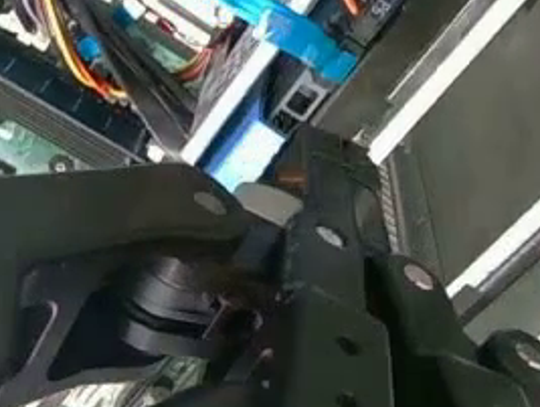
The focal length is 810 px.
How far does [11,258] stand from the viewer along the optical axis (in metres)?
0.08

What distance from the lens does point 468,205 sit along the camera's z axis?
0.28 meters

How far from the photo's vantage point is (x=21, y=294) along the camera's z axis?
0.08 meters

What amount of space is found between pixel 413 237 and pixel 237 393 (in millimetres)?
224

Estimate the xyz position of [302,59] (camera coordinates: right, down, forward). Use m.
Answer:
(0.008, -0.035, 0.198)

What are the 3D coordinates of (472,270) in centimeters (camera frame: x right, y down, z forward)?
(5.4, 1.8, 21.5)

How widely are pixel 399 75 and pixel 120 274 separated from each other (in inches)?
4.73

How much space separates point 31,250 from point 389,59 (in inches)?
5.26

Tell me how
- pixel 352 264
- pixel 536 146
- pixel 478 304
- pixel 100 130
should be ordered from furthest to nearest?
pixel 100 130 > pixel 536 146 > pixel 478 304 > pixel 352 264

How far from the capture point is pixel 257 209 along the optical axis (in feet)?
0.41

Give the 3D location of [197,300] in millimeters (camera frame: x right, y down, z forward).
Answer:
(-10, 13, 108)

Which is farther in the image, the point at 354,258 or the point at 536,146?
the point at 536,146

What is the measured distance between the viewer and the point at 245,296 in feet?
0.36

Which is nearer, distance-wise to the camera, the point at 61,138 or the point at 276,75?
the point at 276,75

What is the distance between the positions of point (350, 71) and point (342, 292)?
0.10 m

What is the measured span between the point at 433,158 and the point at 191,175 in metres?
0.23

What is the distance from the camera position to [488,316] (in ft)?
0.71

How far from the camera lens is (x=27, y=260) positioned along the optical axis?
8.4 centimetres

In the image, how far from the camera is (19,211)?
3.56 inches

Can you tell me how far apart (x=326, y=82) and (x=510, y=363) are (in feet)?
0.35

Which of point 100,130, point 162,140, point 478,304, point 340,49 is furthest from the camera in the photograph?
point 100,130

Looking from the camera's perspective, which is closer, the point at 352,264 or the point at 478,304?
the point at 352,264

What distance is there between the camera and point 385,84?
0.670 ft
